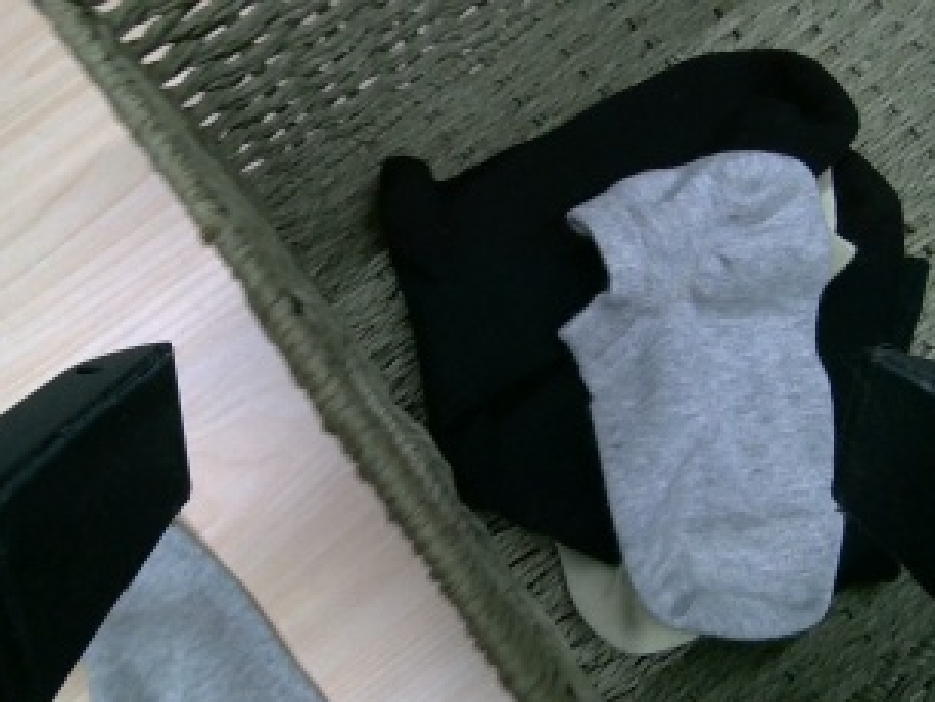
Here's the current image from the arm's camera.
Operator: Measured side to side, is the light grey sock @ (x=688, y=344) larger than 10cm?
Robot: No
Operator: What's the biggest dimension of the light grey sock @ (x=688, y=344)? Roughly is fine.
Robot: ~13cm
